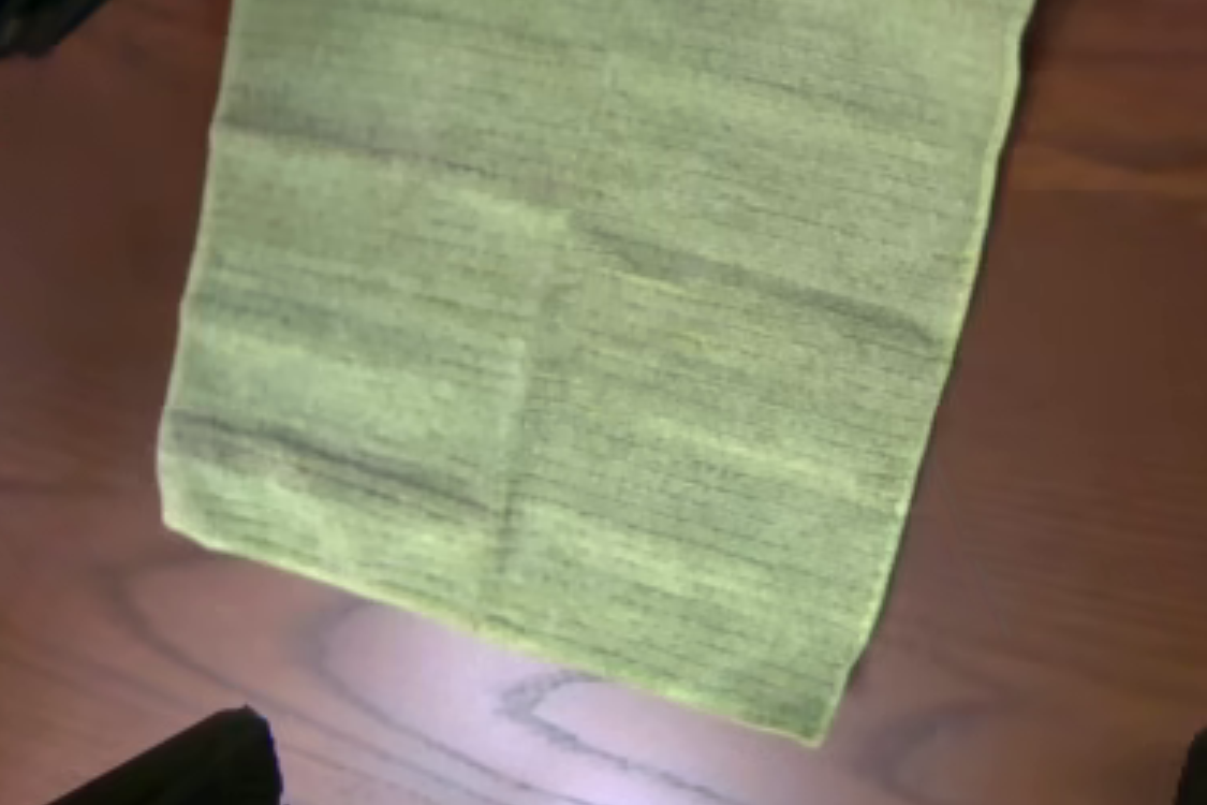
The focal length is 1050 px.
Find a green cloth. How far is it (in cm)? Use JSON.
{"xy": [619, 82], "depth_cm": 38.7}
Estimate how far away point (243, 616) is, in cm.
43.8
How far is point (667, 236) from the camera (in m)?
0.388
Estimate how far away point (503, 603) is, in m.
0.412
